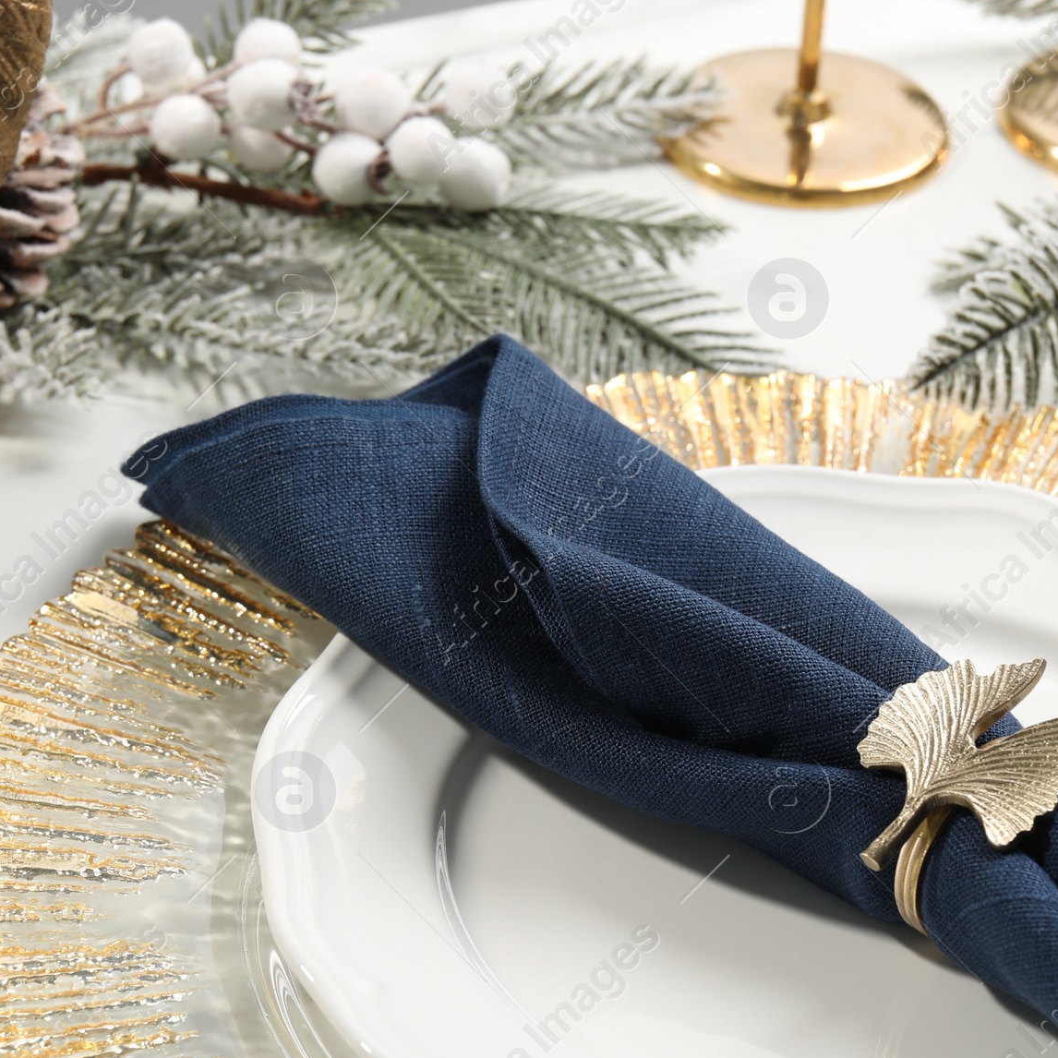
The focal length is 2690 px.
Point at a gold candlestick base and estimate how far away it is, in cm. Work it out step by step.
Pixel: (812, 132)
Edges: (667, 141), (945, 132)
Span in the image = √((945 - 667)² + (141 - 132)²) = 278 px
Physical span ≈ 8.1 cm
Distance = focal length · physical span / span in the image = 2690 · 8.1 / 278 = 78.4 cm
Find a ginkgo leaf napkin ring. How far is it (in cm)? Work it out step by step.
Pixel: (966, 763)
Edges: (861, 859), (1043, 675)
Span in the image = √((1043 - 861)² + (859 - 675)²) = 259 px
Physical span ≈ 4.9 cm
Distance = focal length · physical span / span in the image = 2690 · 4.9 / 259 = 50.9 cm
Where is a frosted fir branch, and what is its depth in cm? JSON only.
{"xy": [358, 294], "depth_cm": 70.1}
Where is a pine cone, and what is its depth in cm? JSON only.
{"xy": [22, 219], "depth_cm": 67.4}
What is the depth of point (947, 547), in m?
0.60
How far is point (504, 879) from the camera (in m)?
0.54
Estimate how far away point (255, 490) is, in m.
0.57
